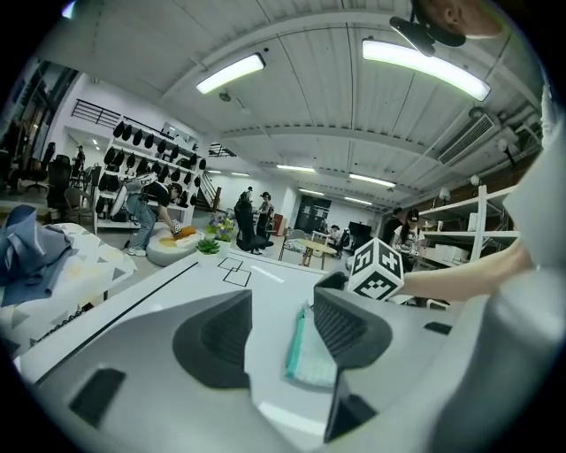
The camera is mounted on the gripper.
1. Depth estimate for the surface at (186, 195), please.
1: 146 centimeters
2: 460 centimeters
3: 259 centimeters
4: 817 centimeters
3
2. Depth estimate for the surface at (328, 261), please.
1: 108 centimeters
2: 396 centimeters
3: 759 centimeters
4: 207 centimeters
2
3. Depth estimate for the surface at (274, 180), please.
1: 270 centimeters
2: 460 centimeters
2
4. Depth estimate for the surface at (325, 204), please.
1: 712 centimeters
2: 467 centimeters
2
5. Depth estimate for the surface at (311, 149), please.
1: 693 centimeters
2: 320 centimeters
2
6. Depth estimate for the surface at (256, 292), please.
1: 34 centimeters
2: 68 centimeters
1
7. Camera distance of the surface at (250, 230)?
1: 1694 centimeters
2: 201 centimeters
3: 832 centimeters
4: 409 centimeters
2
